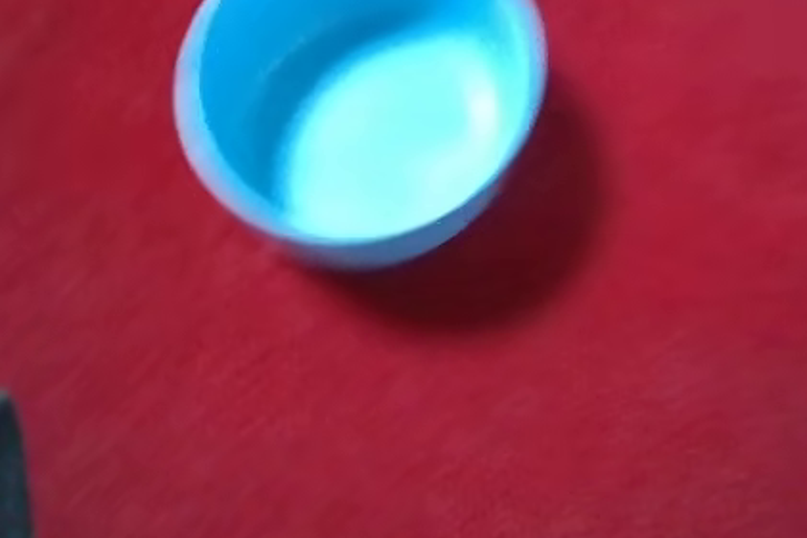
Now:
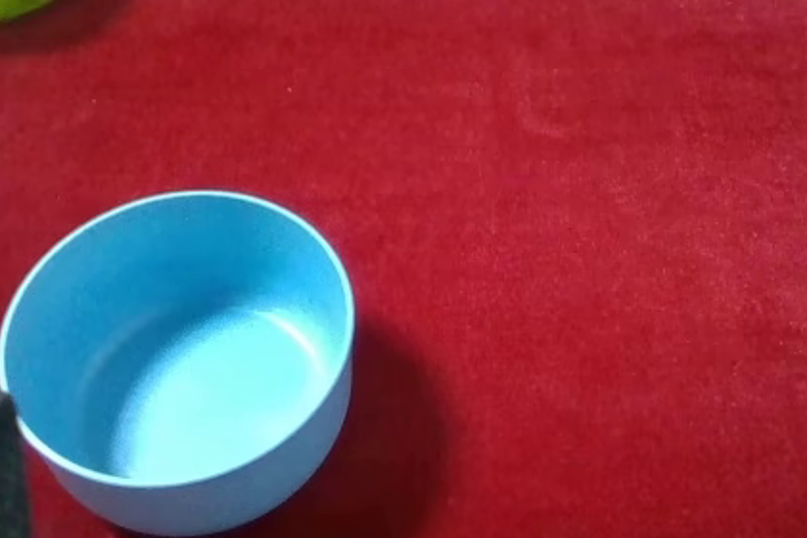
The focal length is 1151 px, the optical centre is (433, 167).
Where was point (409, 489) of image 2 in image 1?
[555, 247]
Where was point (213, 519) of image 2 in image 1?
[370, 257]
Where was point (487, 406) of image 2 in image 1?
[646, 178]
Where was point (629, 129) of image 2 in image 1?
out of view
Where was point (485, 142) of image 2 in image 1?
out of view
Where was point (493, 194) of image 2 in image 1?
out of view
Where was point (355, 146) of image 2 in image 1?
out of view
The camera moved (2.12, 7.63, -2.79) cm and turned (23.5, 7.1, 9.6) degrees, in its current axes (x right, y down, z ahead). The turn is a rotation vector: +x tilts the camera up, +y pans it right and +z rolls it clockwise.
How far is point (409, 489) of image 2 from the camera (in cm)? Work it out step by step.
In image 1: (555, 247)
Lens distortion: small
With the camera's turn undone = (555, 247) rotated by (-23.5, -7.1, -9.6) degrees = (473, 749)
Parallax in y = 749 - 489 = 260 px
Pixels from centre = 749 - 167 = 582 px
Depth = (focal length · move down - pixels from centre · move ahead) / parallax = (1151 · 7.63 - 582 · (-2.79)) / 260 = (8782.13 - (-1623.78)) / 260 = 10405.91 / 260 = 40.0 cm
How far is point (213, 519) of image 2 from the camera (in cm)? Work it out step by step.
In image 1: (370, 257)
Lens distortion: small
With the camera's turn undone = (370, 257) rotated by (-23.5, -7.1, -9.6) degrees = (268, 807)
Parallax in y = 807 - 519 = 288 px
Pixels from centre = 807 - 167 = 640 px
Depth = (focal length · move down - pixels from centre · move ahead) / parallax = (1151 · 7.63 - 640 · (-2.79)) / 288 = (8782.13 - (-1785.6)) / 288 = 10567.73 / 288 = 36.7 cm
